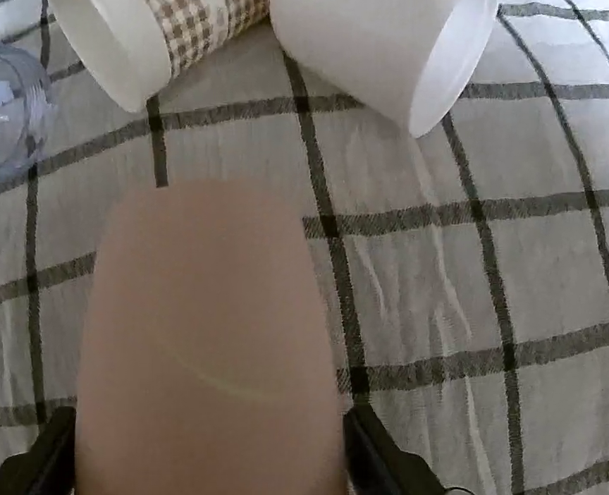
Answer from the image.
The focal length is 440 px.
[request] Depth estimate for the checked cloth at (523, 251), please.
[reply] Approx. 14.9cm.
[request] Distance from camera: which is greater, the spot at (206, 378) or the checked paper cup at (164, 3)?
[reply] The checked paper cup.
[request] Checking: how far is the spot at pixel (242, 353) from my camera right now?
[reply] Approx. 7.9cm.
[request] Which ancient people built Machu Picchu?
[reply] The Inca.
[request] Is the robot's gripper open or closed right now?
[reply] Open, with its fingers apart.
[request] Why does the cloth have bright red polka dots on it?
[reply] It doesn't; it has dark crossing lines.
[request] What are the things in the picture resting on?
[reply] A pale cloth.
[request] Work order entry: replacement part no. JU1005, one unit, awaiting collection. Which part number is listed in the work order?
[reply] The part number listed is JU1005.
